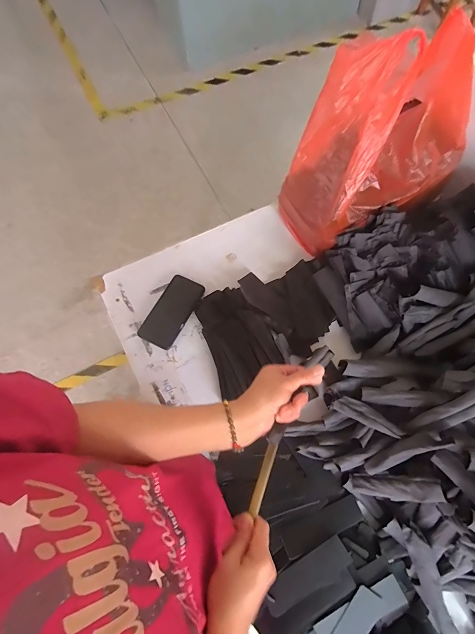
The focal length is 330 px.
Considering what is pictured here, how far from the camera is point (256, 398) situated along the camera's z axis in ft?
1.387

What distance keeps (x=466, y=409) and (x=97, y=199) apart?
196.1cm

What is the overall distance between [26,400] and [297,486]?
47.2cm

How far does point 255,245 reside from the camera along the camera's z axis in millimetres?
814

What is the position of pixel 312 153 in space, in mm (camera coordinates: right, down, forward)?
(153, -321, 665)

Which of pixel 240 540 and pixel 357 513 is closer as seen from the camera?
pixel 240 540

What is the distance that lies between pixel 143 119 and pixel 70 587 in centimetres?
229.5

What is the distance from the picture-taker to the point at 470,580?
0.512 meters

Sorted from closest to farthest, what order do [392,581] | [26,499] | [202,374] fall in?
[26,499], [392,581], [202,374]

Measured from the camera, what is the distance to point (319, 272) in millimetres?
688

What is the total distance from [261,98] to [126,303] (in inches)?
70.39

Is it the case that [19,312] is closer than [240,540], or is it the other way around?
[240,540]

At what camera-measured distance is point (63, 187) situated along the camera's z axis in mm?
1900

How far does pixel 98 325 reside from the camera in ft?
5.184

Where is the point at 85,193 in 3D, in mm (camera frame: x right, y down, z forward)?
(-799, -655, 1916)

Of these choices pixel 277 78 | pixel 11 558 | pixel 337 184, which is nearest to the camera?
pixel 11 558

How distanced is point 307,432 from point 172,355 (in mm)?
324

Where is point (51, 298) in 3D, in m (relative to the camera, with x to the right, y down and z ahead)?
(-0.963, -0.086, 1.855)

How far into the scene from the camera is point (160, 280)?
78.0 cm

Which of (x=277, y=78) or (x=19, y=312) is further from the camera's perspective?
(x=277, y=78)

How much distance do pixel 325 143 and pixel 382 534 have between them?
0.737m

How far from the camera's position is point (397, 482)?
20.44 inches

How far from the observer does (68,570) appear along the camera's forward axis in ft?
0.703
